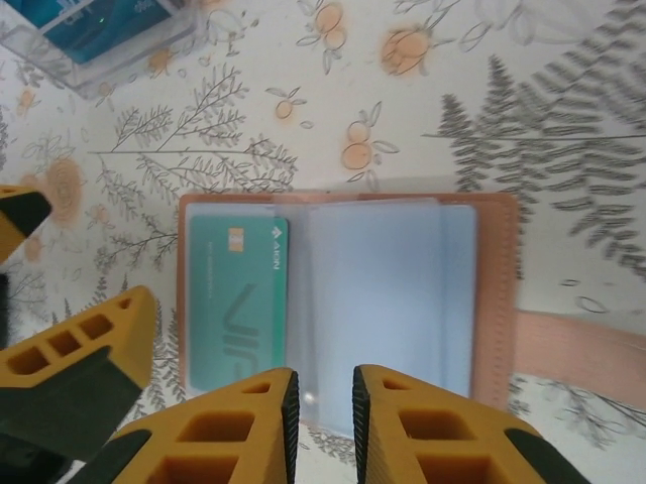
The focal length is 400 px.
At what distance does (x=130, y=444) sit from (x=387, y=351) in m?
0.112

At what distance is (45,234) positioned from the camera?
0.278m

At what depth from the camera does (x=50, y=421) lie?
0.428 ft

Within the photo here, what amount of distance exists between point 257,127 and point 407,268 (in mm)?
97

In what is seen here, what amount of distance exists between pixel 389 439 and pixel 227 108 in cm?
17.6

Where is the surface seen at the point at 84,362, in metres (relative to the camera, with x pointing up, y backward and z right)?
(-0.042, -0.137, -0.083)

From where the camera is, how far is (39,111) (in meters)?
0.274

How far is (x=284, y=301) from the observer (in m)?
0.174

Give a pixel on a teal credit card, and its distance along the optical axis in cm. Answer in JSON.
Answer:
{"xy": [237, 303], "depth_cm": 18.5}

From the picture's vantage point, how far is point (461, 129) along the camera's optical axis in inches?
5.73

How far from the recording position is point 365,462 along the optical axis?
0.073 m

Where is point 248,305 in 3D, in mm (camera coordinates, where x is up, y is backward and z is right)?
(-29, -182, -34)

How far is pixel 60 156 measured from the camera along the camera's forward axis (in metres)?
0.266

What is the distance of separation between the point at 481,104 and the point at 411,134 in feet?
0.089

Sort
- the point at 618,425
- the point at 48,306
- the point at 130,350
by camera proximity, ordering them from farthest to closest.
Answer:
the point at 48,306 → the point at 130,350 → the point at 618,425

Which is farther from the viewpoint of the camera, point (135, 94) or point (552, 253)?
point (135, 94)

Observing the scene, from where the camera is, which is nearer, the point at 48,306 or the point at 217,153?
the point at 217,153

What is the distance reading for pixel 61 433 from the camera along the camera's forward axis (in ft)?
0.449
